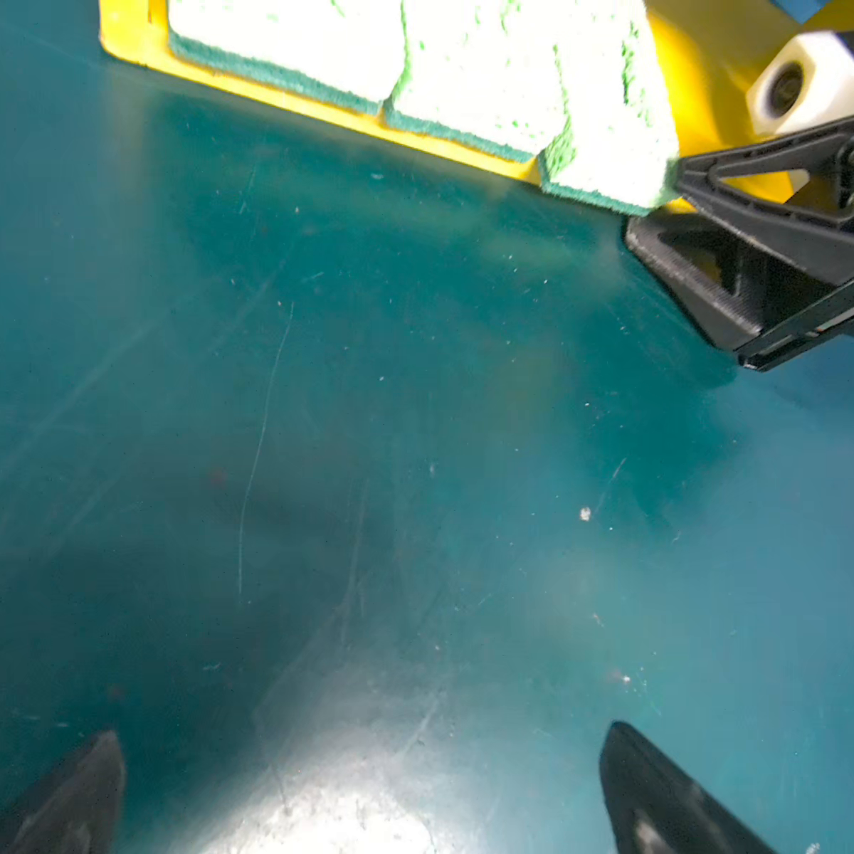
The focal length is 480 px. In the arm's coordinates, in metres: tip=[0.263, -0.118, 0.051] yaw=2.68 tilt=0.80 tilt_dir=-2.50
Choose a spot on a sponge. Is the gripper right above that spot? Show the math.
Sponge: pixel (324, 48)
Spot straight below the gripper: (290, 692)
Gap right in the picture ≈ -0.004 m
Gap up in the picture ≈ 0.172 m
Picture right, in the arm's axes = (cos(yaw), sin(yaw)) = (cos(2.68), sin(2.68)) = (-0.895, 0.445)
Picture up, in the arm's axes = (-sin(yaw), cos(yaw)) = (-0.445, -0.895)
Move = gap right × picture right + gap up × picture up = -0.004 × (-0.895, 0.445) + 0.172 × (-0.445, -0.895) = (-0.073, -0.156) m
New position = tip + move = (0.263, -0.118) + (-0.073, -0.156) = (0.190, -0.274) m
Length of the move = √((-0.073)² + (-0.156)²) = 0.172 m
Lined up (within 0.02 m)? 0.172 ≥ 0.02, so no
